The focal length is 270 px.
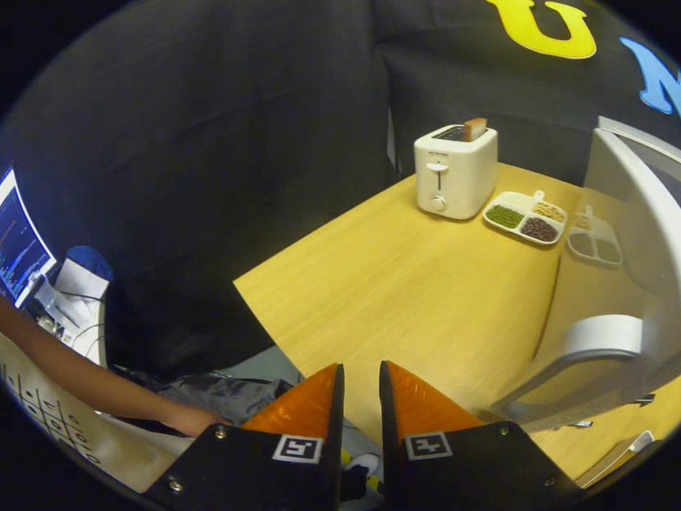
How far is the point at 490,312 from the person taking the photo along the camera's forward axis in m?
0.307

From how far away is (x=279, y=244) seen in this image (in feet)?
2.854

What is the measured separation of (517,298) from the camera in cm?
30.9

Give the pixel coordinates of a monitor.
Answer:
[17,244]

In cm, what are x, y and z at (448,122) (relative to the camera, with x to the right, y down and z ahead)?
(34.8, -50.9, 73.7)

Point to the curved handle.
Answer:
(597, 341)

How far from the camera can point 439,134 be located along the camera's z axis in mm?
451

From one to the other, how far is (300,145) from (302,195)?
184 mm

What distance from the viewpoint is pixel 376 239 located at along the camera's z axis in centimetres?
48.4

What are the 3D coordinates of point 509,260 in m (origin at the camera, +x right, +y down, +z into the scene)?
(0.268, 0.007, 0.368)

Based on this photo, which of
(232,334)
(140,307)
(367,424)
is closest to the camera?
(367,424)

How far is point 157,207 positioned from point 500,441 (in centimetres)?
79.0

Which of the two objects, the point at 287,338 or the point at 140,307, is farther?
the point at 140,307

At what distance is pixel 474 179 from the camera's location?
408 millimetres

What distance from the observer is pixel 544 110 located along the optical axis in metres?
0.459

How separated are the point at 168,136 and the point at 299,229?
541 mm

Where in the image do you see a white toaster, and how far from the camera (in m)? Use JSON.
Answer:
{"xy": [455, 171], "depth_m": 0.402}

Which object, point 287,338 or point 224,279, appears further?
point 224,279

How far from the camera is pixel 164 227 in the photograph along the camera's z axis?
0.625 meters

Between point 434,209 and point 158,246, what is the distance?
712 millimetres

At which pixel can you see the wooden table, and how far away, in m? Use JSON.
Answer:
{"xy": [403, 284], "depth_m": 0.384}
